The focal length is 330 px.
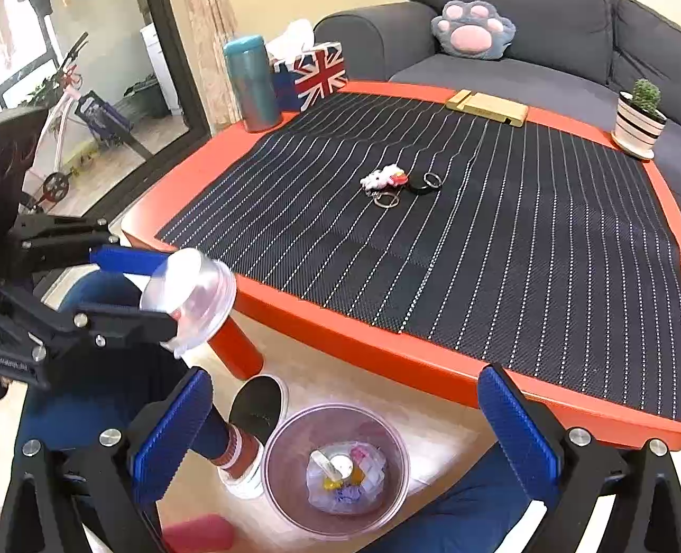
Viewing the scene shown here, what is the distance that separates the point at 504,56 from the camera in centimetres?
84.6

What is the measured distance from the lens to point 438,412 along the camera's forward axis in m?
0.616

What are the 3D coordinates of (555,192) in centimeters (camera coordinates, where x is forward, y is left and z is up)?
(29.5, -23.7, 9.3)

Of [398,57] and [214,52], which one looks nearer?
[398,57]

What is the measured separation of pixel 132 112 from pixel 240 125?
106.25 inches

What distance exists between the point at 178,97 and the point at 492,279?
177.4cm

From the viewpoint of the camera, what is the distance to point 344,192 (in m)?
0.338

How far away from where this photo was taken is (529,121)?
42.4 centimetres

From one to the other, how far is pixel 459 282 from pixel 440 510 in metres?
0.274

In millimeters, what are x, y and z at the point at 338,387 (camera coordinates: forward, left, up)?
(685, 5, -242)

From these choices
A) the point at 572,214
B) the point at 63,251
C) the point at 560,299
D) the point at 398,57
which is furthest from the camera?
the point at 398,57

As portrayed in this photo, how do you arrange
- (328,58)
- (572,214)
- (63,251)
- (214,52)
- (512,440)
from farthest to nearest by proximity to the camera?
(214,52), (328,58), (572,214), (63,251), (512,440)

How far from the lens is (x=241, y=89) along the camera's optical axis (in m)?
0.432

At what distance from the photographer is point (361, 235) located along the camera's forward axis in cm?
29.1

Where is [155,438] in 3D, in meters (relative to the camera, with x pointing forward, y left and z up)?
(0.067, 0.048, -0.042)

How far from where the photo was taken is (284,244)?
0.972 ft

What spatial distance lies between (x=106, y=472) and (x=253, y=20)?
5.495 ft

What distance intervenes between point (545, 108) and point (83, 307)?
803 mm

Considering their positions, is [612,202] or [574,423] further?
[612,202]

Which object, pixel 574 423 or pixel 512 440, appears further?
pixel 574 423

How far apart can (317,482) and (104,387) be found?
0.437m

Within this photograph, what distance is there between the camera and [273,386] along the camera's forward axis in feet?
2.226

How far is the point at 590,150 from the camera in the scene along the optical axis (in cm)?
35.8
